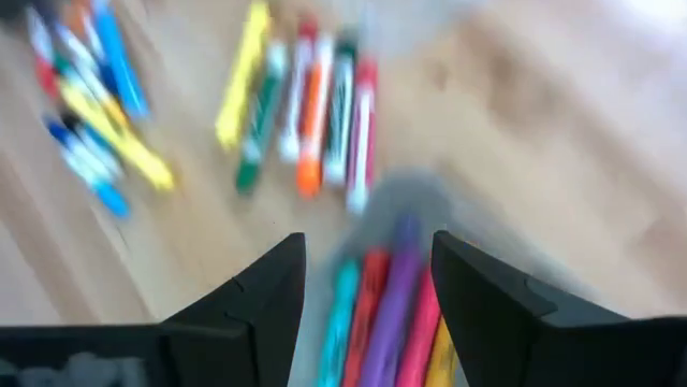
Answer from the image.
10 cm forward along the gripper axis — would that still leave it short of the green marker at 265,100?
yes
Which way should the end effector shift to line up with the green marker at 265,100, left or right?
left
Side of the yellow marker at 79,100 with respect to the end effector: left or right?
left
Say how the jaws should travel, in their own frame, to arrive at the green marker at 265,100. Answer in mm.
left by 73 mm; up by 24 mm; forward by 194 mm
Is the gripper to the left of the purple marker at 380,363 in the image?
yes
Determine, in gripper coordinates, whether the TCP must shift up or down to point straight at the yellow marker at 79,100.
up
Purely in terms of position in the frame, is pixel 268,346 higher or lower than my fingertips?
lower
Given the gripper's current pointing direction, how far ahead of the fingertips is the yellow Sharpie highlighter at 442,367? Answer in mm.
77 mm
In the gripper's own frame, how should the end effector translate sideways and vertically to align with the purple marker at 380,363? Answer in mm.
right by 14 mm; down by 127 mm
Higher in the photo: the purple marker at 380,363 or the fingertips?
the fingertips
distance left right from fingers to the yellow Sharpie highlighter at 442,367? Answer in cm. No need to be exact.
right by 6 cm
